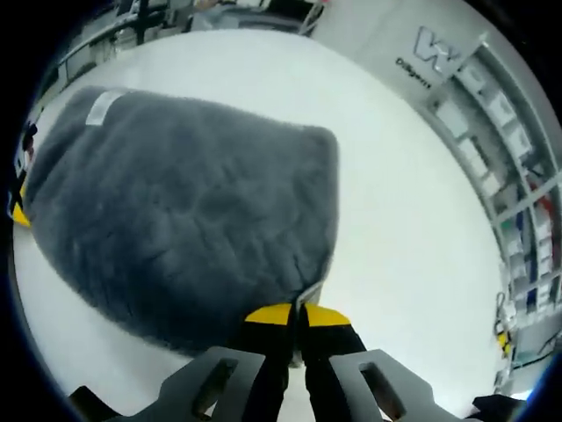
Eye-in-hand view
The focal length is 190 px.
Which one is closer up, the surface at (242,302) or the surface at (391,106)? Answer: the surface at (242,302)
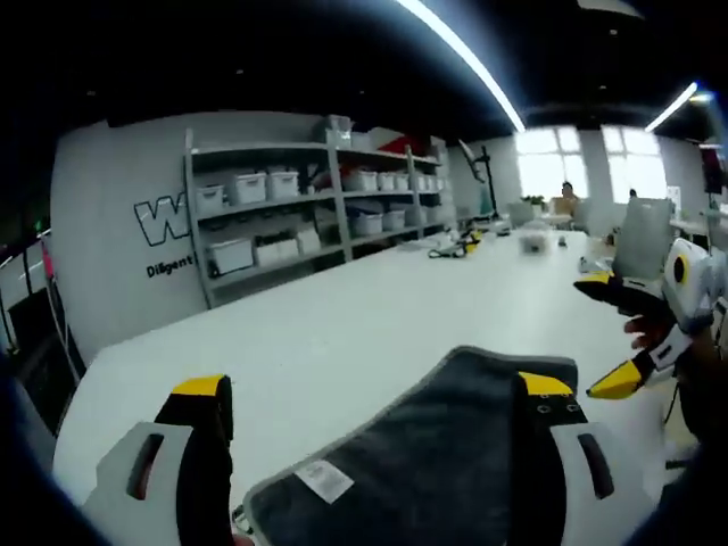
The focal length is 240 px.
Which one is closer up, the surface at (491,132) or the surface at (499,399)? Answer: the surface at (499,399)
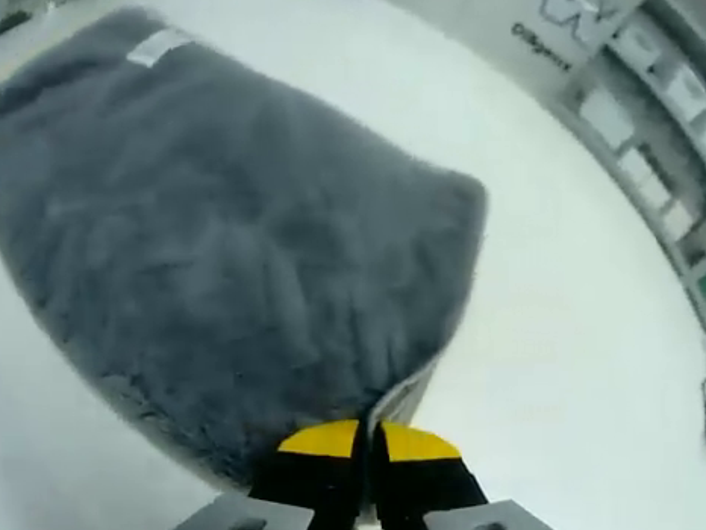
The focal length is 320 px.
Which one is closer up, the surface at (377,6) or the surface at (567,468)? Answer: the surface at (567,468)
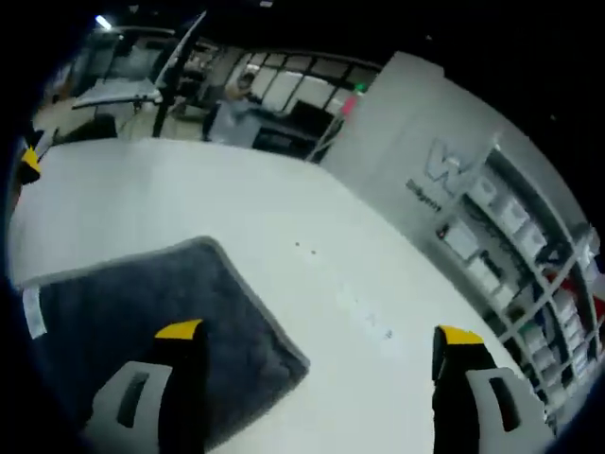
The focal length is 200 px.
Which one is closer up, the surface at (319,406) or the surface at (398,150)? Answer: the surface at (319,406)
